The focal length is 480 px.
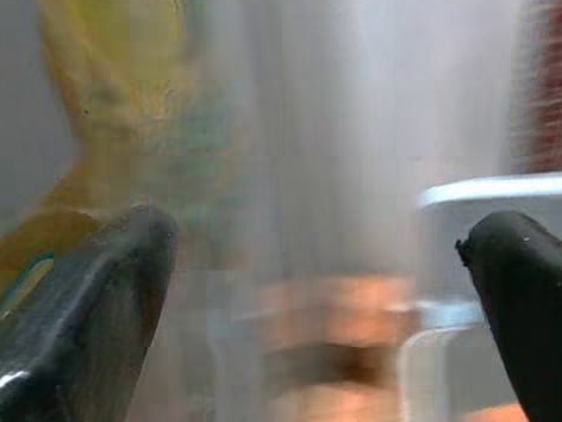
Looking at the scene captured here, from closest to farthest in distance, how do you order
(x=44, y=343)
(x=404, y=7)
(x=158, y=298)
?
(x=44, y=343)
(x=158, y=298)
(x=404, y=7)

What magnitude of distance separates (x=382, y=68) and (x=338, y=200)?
254 mm

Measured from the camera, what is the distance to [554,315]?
0.074 m

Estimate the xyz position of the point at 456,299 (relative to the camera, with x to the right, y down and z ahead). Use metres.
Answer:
(0.207, 0.104, 0.567)

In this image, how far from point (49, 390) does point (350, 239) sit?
0.947m

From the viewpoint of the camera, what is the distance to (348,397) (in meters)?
0.860

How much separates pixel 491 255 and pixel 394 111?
85.0 centimetres

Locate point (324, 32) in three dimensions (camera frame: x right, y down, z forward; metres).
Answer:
(0.075, -0.307, 0.828)

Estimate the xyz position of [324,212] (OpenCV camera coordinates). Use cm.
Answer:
(7.9, 0.3, 88.0)

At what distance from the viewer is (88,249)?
0.252 feet

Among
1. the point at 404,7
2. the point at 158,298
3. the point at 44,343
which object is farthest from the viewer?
the point at 404,7

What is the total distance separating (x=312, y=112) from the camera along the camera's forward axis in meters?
0.815

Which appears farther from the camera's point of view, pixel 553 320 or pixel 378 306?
pixel 378 306

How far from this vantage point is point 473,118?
0.865 meters

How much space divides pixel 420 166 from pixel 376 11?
0.300 m

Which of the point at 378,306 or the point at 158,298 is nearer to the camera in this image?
the point at 158,298

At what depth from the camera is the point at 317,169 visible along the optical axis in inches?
33.08

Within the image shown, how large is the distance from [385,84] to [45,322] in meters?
0.886

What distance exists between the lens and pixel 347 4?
2.766 ft

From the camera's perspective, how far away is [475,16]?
791 mm

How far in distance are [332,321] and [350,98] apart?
424 mm

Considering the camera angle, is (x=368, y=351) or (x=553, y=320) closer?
(x=553, y=320)

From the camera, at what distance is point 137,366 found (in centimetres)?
8.8
